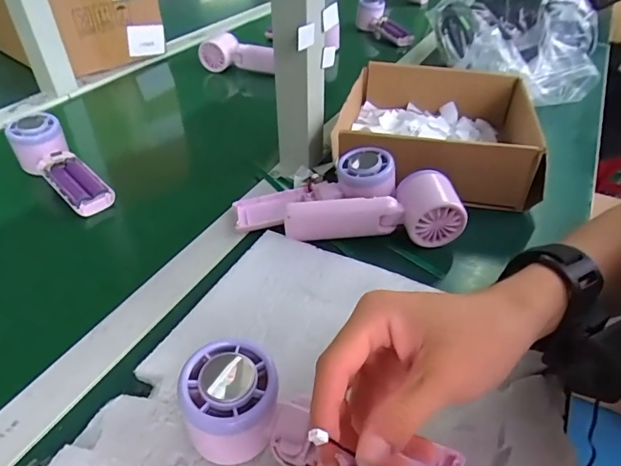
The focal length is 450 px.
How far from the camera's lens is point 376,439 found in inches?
7.83

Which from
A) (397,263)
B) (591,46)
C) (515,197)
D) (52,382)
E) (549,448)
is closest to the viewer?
(549,448)

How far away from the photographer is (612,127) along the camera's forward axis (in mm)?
1153

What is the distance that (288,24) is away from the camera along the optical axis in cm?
42.5

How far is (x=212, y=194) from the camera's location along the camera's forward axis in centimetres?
101.1

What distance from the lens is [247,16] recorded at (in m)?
0.95

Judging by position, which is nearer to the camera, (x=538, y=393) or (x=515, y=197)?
(x=538, y=393)

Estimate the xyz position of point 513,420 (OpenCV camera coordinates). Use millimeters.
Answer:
(131, 121, 292)

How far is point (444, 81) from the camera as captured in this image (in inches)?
23.83

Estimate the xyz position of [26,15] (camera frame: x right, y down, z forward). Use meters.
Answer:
(-0.396, -0.303, 0.630)

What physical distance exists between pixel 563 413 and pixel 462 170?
0.817 ft

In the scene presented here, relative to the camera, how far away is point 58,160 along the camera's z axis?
0.51 metres

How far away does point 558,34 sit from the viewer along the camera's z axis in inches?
26.64

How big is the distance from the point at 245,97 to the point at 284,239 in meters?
0.47

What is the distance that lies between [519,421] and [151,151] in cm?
84.0

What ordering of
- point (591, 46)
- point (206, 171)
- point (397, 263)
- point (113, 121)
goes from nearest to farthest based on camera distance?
point (397, 263) < point (591, 46) < point (113, 121) < point (206, 171)

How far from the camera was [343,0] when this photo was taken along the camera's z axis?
1515 millimetres

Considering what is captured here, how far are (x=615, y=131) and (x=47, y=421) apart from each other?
1328mm

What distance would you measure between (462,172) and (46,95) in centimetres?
62.0

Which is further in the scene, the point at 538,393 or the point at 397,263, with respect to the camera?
the point at 397,263

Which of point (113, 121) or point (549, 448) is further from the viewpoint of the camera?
point (113, 121)

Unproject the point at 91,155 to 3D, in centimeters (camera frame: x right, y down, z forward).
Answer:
(-36.8, -13.1, 76.0)

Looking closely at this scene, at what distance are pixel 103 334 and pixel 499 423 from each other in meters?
0.30
